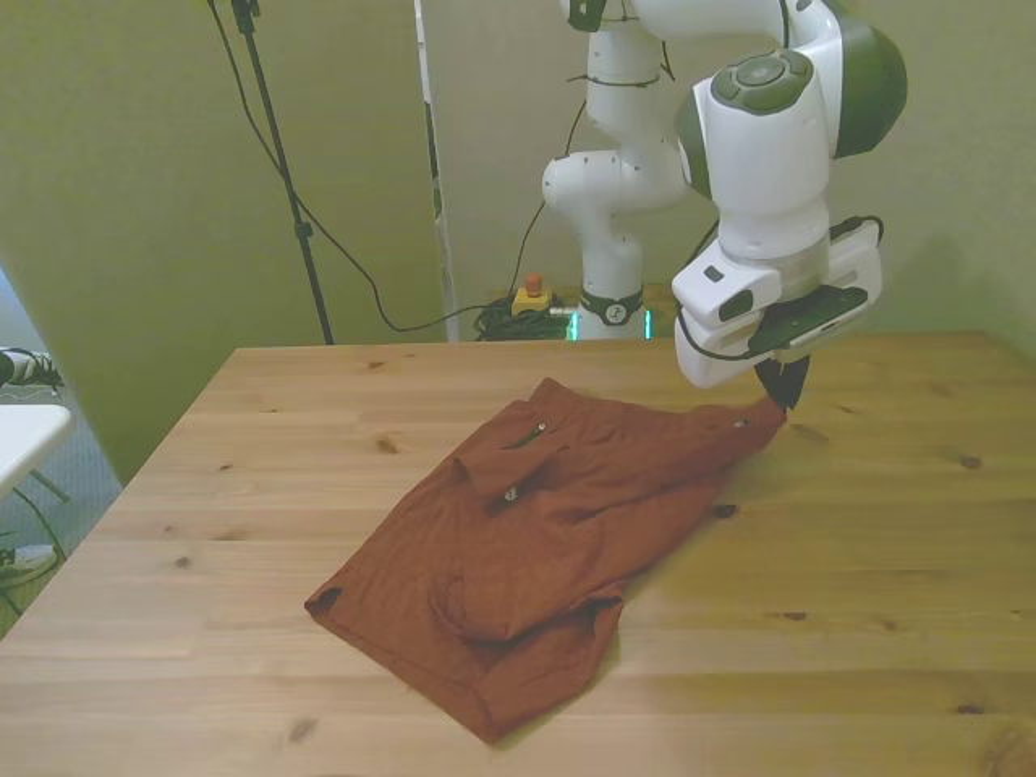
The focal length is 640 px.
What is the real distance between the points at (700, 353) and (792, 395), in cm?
15.5
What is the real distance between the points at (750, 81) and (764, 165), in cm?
5.7
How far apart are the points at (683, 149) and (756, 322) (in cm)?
16.3
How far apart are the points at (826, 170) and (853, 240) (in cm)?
11.3
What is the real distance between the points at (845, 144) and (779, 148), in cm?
12.6
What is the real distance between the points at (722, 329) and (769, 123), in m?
0.169
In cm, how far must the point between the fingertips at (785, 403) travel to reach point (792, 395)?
2.2
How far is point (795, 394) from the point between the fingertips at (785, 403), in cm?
2.4
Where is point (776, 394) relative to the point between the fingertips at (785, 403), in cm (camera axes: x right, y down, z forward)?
-2.1, -1.0, -2.8
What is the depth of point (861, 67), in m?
0.491
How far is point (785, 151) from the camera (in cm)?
44.2
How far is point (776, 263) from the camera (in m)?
0.503
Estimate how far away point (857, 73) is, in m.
0.493
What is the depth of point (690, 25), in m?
0.653
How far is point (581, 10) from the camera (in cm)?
79.5
